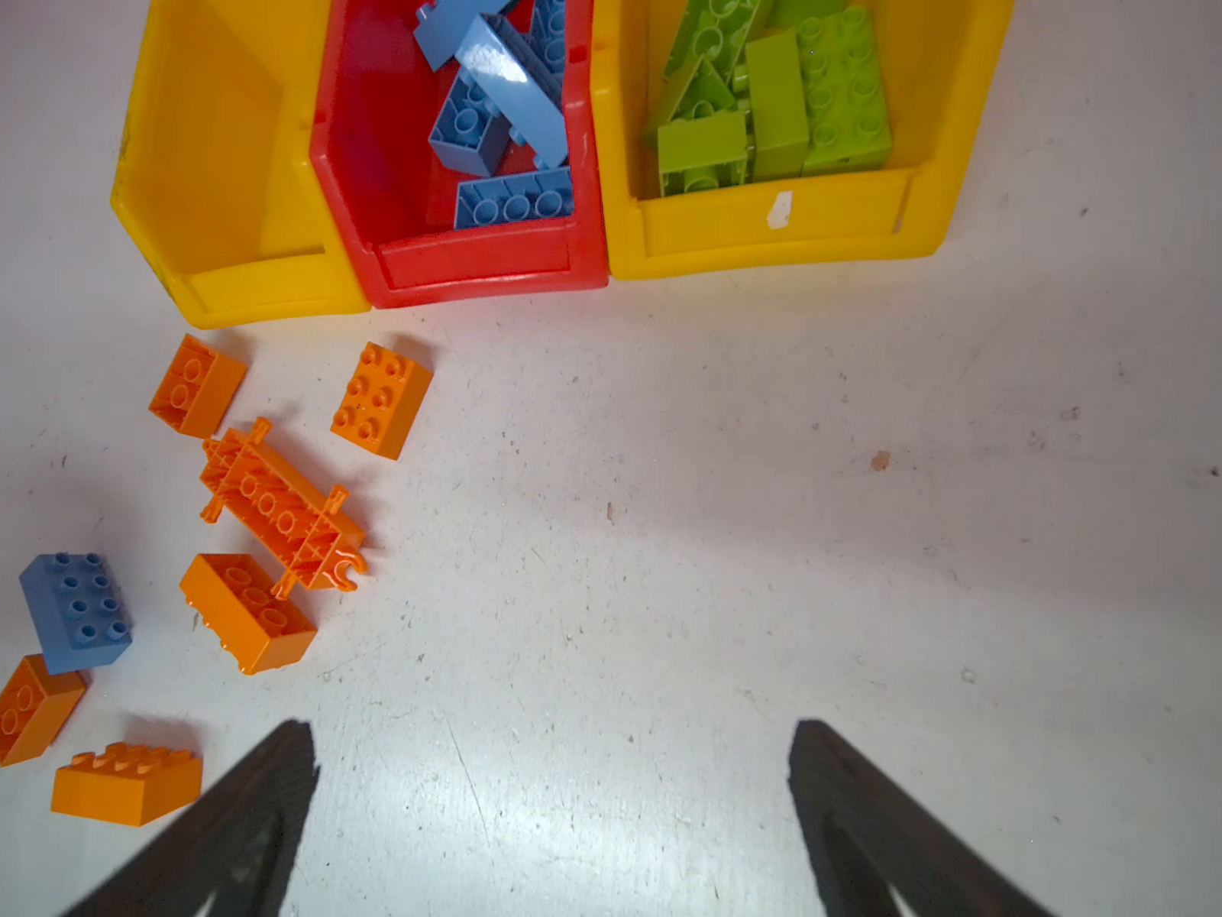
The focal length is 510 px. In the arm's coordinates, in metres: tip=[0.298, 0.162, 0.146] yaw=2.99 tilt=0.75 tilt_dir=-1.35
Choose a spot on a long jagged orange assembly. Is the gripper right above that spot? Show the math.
Long jagged orange assembly: at (296, 520)
Where the gripper would land: (638, 653)
Gap right in the image ≈ -0.164 m
Gap up in the image ≈ 0.056 m
Image right, in the arm's axes = (cos(yaw), sin(yaw)) = (cos(2.99), sin(2.99)) = (-0.989, 0.151)
Image up, in the arm's axes = (-sin(yaw), cos(yaw)) = (-0.151, -0.989)
Move = gap right × image right + gap up × image up = -0.164 × (-0.989, 0.151) + 0.056 × (-0.151, -0.989) = (0.154, -0.080) m
Target = tip + move = (0.298, 0.162) + (0.154, -0.080) = (0.452, 0.082) m
Length of the move = √(0.154² + (-0.080)²) = 0.174 m
Lined up (within 0.02 m)? 0.174 ≥ 0.02, so no
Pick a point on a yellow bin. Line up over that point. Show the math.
Yellow bin: at (861, 215)
Where the gripper would land: (638, 653)
Gap right in the image ≈ 0.092 m
Gap up in the image ≈ 0.149 m
Image right, in the arm's axes = (cos(yaw), sin(yaw)) = (cos(2.99), sin(2.99)) = (-0.989, 0.151)
Image up, in the arm's axes = (-sin(yaw), cos(yaw)) = (-0.151, -0.989)
Move = gap right × image right + gap up × image up = 0.092 × (-0.989, 0.151) + 0.149 × (-0.151, -0.989) = (-0.113, -0.133) m
Target = tip + move = (0.298, 0.162) + (-0.113, -0.133) = (0.185, 0.029) m
Length of the move = √((-0.113)² + (-0.133)²) = 0.175 m
Lined up before moving (within 0.02 m)? 0.175 ≥ 0.02, so no
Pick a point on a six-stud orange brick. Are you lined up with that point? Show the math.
Six-stud orange brick: at (378, 409)
Where the gripper would land: (638, 653)
Gap right in the image ≈ -0.120 m
Gap up in the image ≈ 0.106 m
Image right, in the arm's axes = (cos(yaw), sin(yaw)) = (cos(2.99), sin(2.99)) = (-0.989, 0.151)
Image up, in the arm's axes = (-sin(yaw), cos(yaw)) = (-0.151, -0.989)
Move = gap right × image right + gap up × image up = -0.120 × (-0.989, 0.151) + 0.106 × (-0.151, -0.989) = (0.103, -0.123) m
Target = tip + move = (0.298, 0.162) + (0.103, -0.123) = (0.401, 0.039) m
Length of the move = √(0.103² + (-0.123)²) = 0.160 m
Lined up (within 0.02 m)? 0.160 ≥ 0.02, so no
